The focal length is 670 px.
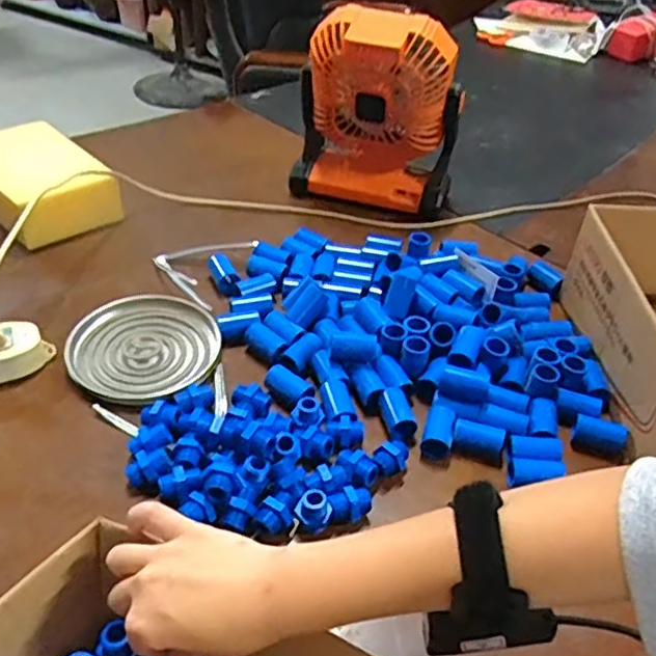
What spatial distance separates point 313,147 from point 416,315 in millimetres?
340

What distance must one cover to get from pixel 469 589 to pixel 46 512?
36.2 centimetres

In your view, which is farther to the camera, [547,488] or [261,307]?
[261,307]

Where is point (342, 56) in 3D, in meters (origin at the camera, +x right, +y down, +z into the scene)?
(0.017, -0.315, 0.799)

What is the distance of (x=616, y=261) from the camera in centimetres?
64.7

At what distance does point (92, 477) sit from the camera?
56.1 cm

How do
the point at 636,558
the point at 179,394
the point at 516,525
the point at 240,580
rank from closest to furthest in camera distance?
the point at 636,558
the point at 516,525
the point at 240,580
the point at 179,394

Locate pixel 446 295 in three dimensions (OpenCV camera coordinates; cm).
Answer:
(12.8, -3.5, 72.0)

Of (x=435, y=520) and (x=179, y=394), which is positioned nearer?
(x=435, y=520)

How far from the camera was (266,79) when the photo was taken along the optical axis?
173.4 cm

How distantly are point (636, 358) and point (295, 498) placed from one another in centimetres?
33.1

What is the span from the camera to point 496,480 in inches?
23.09

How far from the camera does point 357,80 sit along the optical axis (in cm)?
82.0

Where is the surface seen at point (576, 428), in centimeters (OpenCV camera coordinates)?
(23.3, 9.4, 61.9)

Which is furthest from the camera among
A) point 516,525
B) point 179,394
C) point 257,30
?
point 257,30

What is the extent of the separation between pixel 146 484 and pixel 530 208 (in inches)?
26.66

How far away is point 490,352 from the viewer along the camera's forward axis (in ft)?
2.152

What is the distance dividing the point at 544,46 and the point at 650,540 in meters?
1.521

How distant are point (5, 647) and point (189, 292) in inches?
17.87

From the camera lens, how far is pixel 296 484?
54.3 centimetres

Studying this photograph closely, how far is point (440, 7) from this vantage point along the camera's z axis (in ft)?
8.264

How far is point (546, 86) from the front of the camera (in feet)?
4.647

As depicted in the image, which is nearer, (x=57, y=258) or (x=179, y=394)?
(x=179, y=394)
